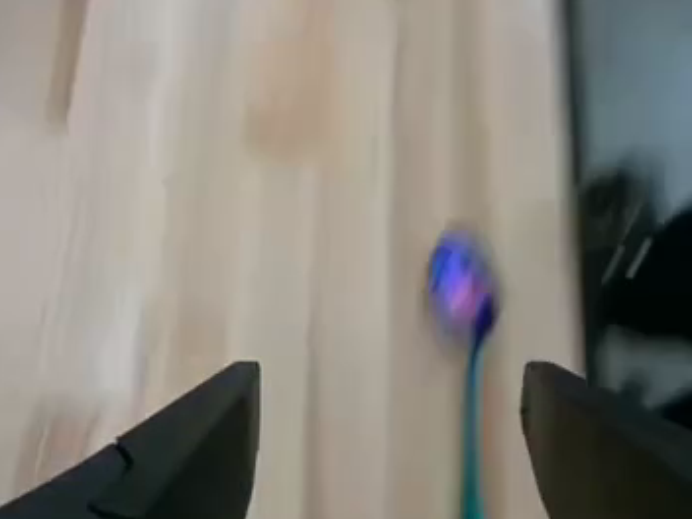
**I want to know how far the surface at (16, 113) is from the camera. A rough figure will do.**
0.30 m

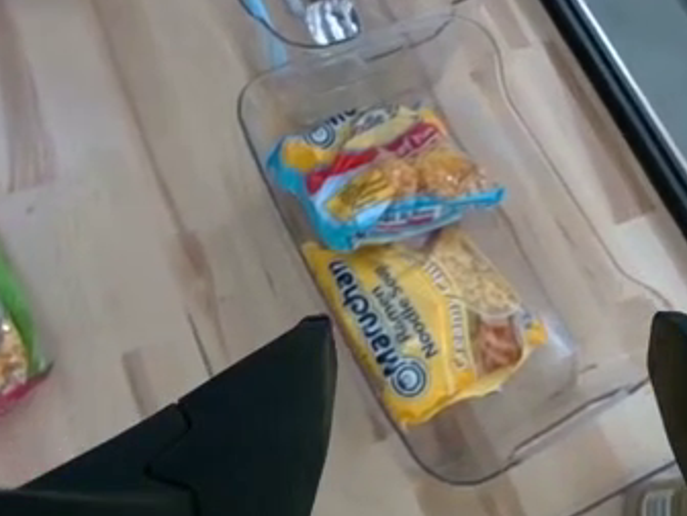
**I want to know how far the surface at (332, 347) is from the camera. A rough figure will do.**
0.11 m

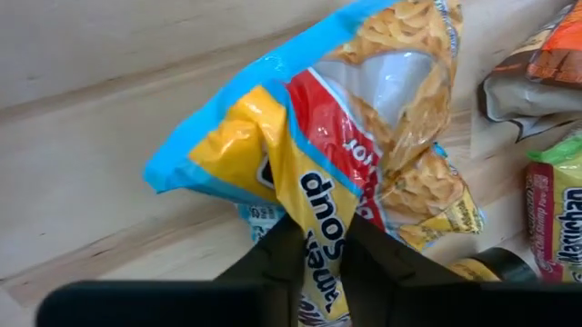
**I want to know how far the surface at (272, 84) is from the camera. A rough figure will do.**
0.08 m

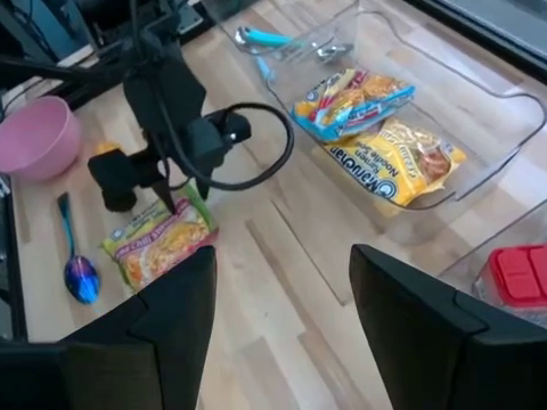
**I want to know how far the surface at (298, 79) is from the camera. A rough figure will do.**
0.58 m

